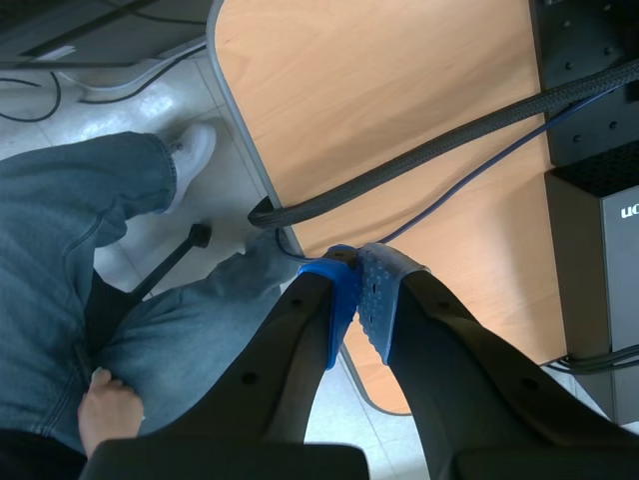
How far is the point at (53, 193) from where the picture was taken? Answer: 659 millimetres
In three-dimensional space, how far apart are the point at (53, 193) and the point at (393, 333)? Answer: 736 millimetres
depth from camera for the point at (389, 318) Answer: 111 millimetres
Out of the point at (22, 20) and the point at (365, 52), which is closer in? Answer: the point at (365, 52)
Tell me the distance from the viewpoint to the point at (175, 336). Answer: 671 millimetres
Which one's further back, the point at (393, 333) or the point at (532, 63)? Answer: the point at (532, 63)
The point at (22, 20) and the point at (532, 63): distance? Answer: 541 millimetres
